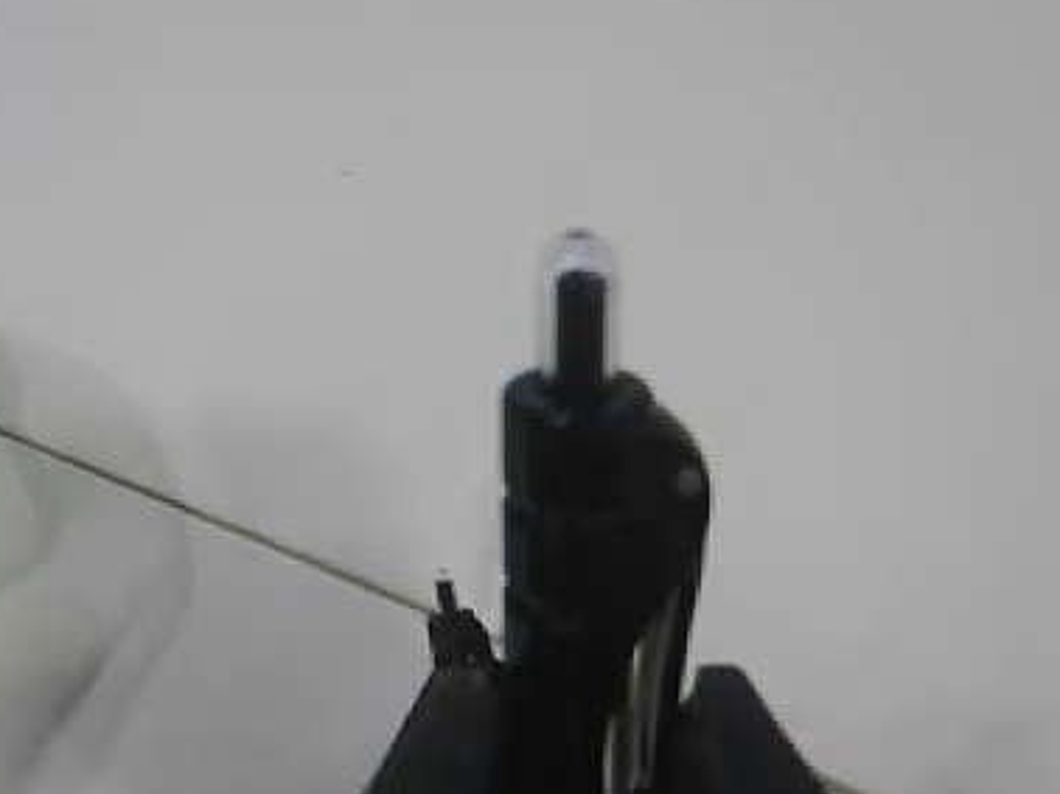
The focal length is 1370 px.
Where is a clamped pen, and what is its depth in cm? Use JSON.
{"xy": [604, 514], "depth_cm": 10.2}
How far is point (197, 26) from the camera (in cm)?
60.7
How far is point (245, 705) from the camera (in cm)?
41.8
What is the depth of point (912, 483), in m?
0.513
